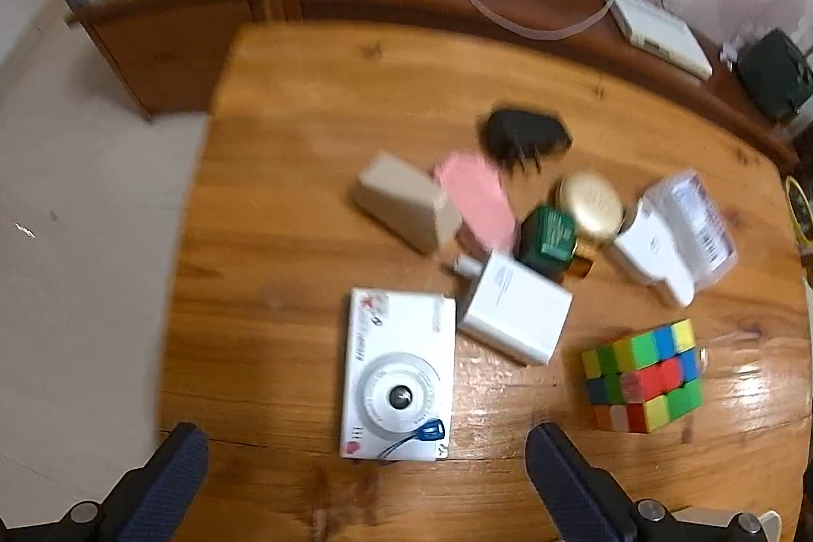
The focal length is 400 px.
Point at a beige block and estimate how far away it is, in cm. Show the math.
Location: (407, 201)
Opposite edges: (362, 169), (454, 237)
Span in pixels = √((454 − 362)² + (237 − 169)²) = 114 px
Real span ≈ 6.5 cm
Distance = focal length × real span / span in pixels = 400 × 6.5 / 114 = 22.8 cm
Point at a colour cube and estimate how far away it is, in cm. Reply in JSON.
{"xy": [645, 377], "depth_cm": 17.7}
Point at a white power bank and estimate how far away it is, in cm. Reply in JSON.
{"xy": [515, 309], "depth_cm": 21.0}
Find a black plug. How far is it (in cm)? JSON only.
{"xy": [521, 132], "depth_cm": 23.6}
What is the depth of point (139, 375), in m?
0.830
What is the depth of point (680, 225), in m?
0.228
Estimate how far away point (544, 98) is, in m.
0.271
